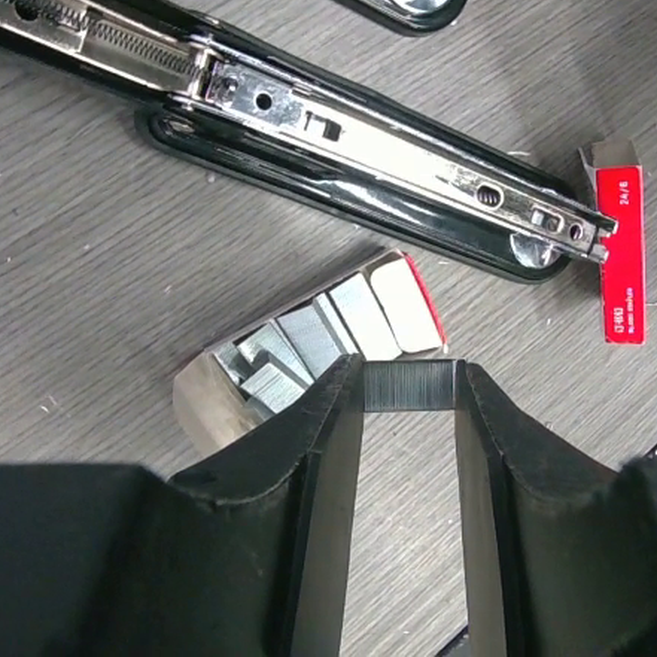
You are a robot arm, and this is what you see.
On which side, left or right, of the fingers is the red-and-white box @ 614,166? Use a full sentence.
Relative to the end effector, the red-and-white box @ 614,166 falls on the right.

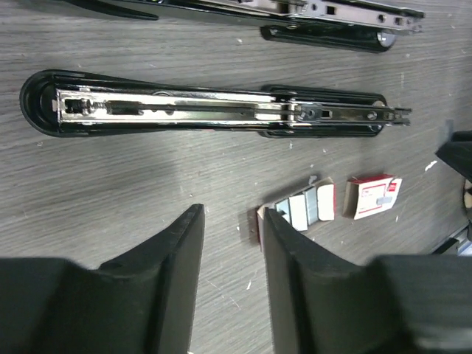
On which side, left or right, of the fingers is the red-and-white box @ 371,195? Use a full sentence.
Relative to the end effector, the red-and-white box @ 371,195 falls on the right.

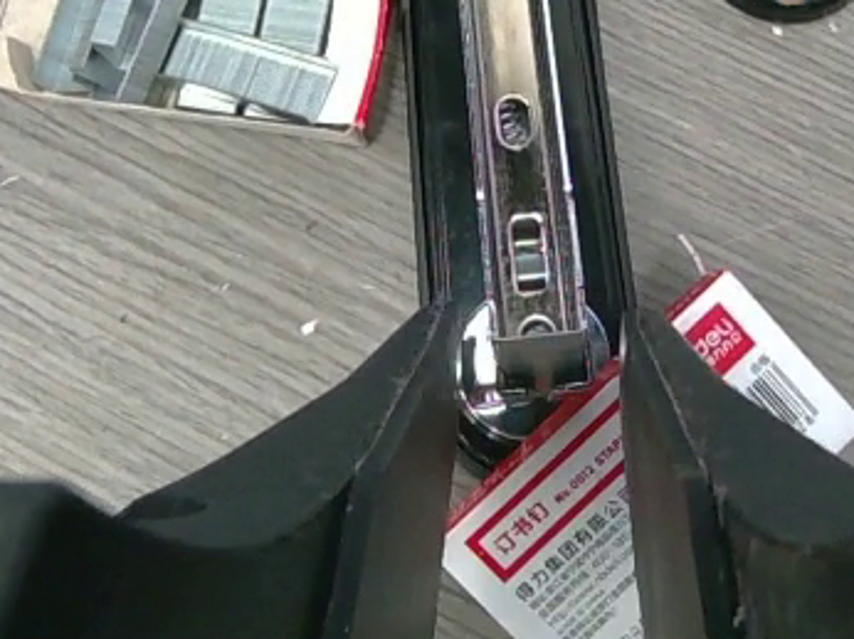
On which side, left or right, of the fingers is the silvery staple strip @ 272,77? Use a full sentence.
Relative to the end effector, the silvery staple strip @ 272,77 falls on the left.

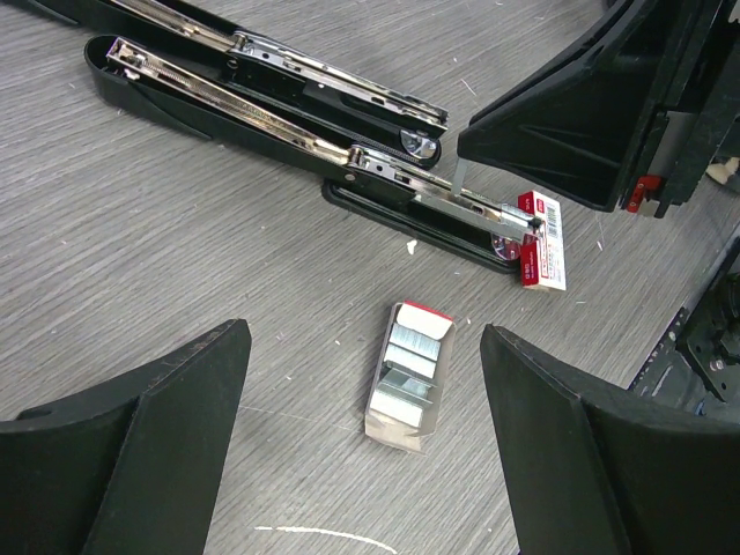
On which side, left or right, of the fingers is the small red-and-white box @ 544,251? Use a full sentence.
Relative to the end effector, the small red-and-white box @ 544,251 falls on the right.

